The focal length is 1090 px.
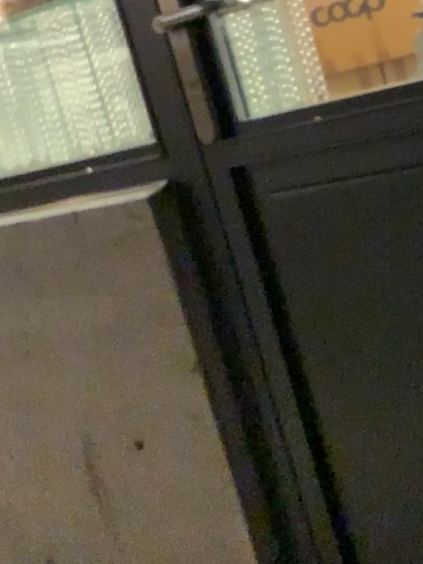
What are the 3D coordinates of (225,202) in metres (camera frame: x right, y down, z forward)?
(0.02, -0.12, 1.61)

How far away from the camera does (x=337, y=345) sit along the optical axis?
5.17ft

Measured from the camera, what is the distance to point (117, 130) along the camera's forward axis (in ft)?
7.34

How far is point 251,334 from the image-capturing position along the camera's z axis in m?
1.66

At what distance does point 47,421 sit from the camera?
191 cm

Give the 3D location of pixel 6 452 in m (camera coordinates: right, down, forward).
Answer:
(-0.36, 0.29, 2.01)

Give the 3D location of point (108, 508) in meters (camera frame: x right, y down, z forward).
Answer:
(-0.17, 0.37, 1.90)

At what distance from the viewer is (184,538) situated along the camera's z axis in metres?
1.82

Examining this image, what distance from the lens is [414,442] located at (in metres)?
1.56

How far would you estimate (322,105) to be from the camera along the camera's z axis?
4.82 ft

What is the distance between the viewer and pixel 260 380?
1.68 meters

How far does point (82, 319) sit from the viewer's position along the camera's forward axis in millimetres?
1777
